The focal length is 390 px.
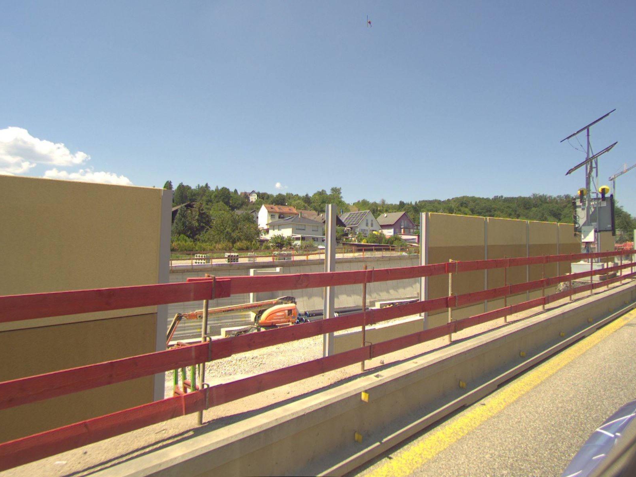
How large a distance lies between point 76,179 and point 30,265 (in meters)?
1.62

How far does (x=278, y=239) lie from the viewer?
7822 centimetres

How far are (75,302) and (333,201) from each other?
6976 mm

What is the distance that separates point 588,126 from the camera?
16.6 metres

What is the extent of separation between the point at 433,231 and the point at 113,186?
11432 mm

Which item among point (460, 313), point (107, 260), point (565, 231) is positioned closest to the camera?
point (107, 260)

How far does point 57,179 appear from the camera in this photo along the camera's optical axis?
6675 mm

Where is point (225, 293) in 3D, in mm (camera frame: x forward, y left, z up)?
(32790, 7763, -4463)

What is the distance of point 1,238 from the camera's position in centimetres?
613

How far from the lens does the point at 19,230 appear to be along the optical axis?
630 centimetres

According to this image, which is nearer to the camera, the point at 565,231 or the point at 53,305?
the point at 53,305

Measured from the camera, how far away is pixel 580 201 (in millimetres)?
17371

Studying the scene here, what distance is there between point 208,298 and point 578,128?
26077 mm

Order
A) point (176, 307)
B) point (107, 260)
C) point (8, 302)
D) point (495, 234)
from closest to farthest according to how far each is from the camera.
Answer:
point (8, 302) → point (107, 260) → point (495, 234) → point (176, 307)

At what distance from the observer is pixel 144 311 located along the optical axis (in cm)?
2798

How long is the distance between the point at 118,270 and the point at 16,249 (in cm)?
169

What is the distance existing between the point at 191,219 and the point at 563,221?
219 ft

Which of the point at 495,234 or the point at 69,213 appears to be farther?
the point at 495,234

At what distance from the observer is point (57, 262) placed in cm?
666

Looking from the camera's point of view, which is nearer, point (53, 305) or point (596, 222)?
point (53, 305)

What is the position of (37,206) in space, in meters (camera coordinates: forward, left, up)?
(6.47, 4.82, 0.53)

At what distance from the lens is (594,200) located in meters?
17.0

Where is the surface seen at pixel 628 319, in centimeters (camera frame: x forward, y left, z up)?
(777, -577, -145)
